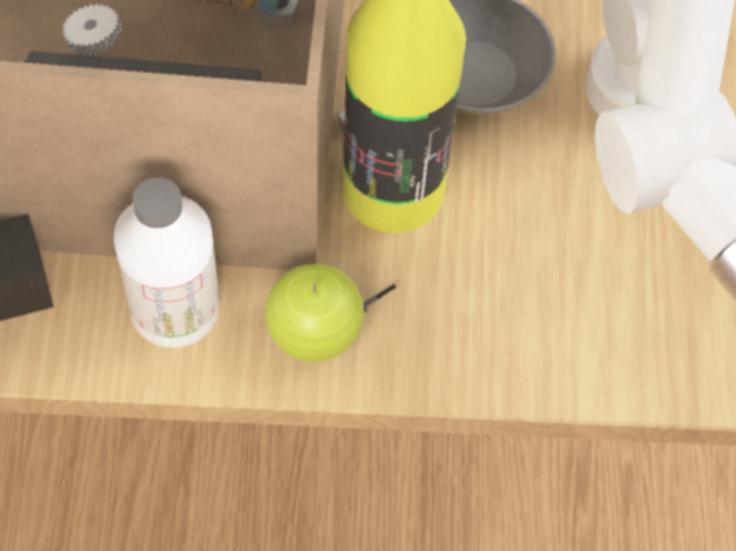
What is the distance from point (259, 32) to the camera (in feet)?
4.056

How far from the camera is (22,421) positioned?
2.044m

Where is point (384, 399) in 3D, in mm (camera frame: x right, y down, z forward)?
(11, 85, 1094)

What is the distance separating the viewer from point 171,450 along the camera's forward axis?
203.1cm

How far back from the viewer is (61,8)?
4.072 ft

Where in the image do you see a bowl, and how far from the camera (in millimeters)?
(501,51), 1234 millimeters

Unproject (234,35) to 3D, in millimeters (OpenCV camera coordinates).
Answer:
(-104, -187, 1234)

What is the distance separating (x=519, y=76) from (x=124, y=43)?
30.6 centimetres

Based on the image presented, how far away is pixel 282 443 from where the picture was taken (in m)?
2.040

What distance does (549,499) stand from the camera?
201.4 cm

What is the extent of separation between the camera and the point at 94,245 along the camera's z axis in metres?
1.128

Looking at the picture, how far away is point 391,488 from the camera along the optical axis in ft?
6.611

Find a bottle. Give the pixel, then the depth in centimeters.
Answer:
(167, 265), 101.4 centimeters
